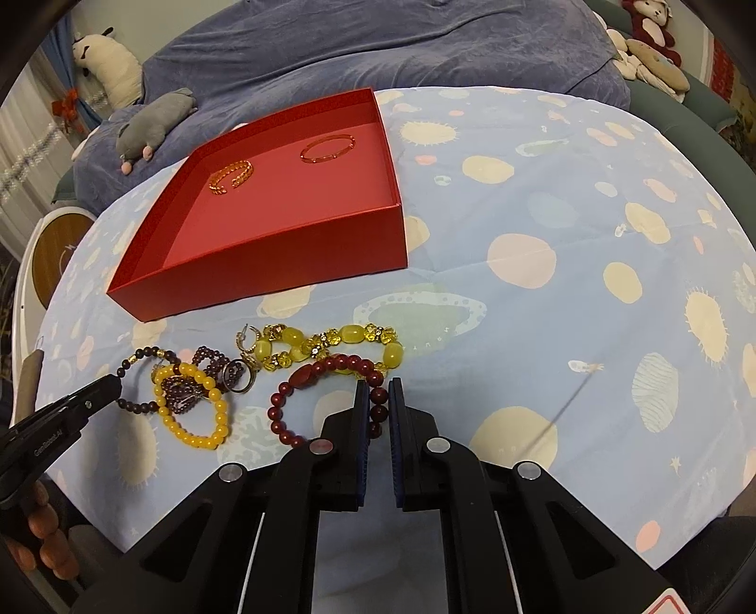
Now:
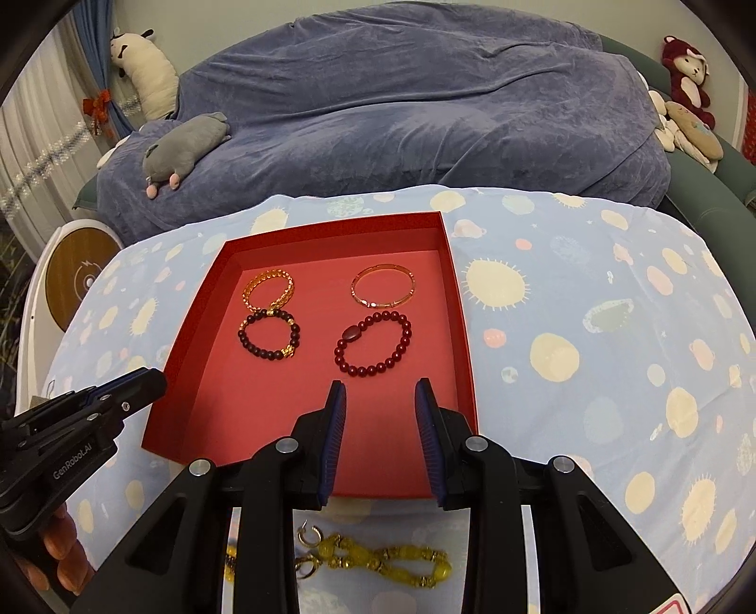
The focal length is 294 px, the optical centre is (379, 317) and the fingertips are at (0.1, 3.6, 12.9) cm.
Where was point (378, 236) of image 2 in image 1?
[320, 117]
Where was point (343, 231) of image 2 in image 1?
[289, 119]
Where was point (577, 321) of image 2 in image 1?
[509, 149]
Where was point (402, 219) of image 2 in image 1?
[338, 99]
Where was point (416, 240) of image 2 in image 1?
[354, 115]
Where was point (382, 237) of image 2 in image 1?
[323, 118]
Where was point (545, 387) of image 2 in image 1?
[479, 187]
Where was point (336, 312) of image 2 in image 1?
[288, 172]
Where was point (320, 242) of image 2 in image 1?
[271, 132]
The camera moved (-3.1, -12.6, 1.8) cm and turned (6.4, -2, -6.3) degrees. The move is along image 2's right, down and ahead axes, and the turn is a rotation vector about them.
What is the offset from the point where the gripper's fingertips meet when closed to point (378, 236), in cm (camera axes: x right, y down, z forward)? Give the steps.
In image 1: (320, 117)
Lens distortion: too large to triangulate
Depth by eye ≈ 29.1 cm
Right of the camera ≈ -0.2 cm
Down from the camera ≈ -8.3 cm
Offset = (right, down, depth) − fingertips = (-0.2, -8.3, 29.1) − (0.1, 3.6, 12.9) = (-0.3, -11.9, 16.2) cm
Between the fingers? no
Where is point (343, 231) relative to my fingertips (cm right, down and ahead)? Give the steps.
In image 1: (289, 119)
Lens distortion: too large to triangulate
Depth by eye ≈ 28.8 cm
Right of the camera ≈ -3.7 cm
Down from the camera ≈ -8.7 cm
Offset = (right, down, depth) − fingertips = (-3.7, -8.7, 28.8) − (0.1, 3.6, 12.9) = (-3.8, -12.3, 15.9) cm
Between the fingers? no
